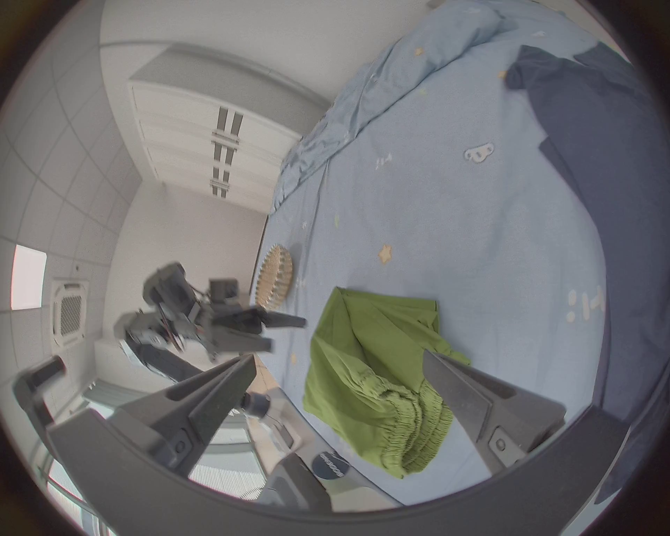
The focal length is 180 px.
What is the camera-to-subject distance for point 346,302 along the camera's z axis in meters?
0.334

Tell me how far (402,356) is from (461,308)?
0.323 ft

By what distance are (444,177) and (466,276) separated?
0.557ft

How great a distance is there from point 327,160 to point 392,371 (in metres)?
0.762

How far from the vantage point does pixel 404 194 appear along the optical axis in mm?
320

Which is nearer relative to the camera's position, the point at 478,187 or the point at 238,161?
the point at 478,187

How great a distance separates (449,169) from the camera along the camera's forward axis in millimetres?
245

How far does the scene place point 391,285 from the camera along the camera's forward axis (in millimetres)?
302

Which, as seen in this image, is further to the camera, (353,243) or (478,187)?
(353,243)

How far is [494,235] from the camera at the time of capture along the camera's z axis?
0.179m

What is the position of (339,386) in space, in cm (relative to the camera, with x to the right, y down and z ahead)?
(0.8, 18.7, 25.8)

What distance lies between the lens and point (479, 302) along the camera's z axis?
181 mm

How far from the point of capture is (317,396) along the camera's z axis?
28.5 centimetres

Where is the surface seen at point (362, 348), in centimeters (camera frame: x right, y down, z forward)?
(4.6, 12.8, 27.3)

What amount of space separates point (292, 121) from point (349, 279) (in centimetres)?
137.7

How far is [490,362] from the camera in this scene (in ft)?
0.495

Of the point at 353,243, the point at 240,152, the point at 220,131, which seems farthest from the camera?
the point at 240,152

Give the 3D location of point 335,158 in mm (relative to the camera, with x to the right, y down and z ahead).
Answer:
(6, -422, 628)

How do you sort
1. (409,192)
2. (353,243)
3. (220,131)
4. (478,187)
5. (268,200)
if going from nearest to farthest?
(478,187), (409,192), (353,243), (220,131), (268,200)

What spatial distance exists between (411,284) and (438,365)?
0.694 ft

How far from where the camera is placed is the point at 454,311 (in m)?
0.206

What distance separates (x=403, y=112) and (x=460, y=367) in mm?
558

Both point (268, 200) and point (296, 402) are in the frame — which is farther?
point (268, 200)
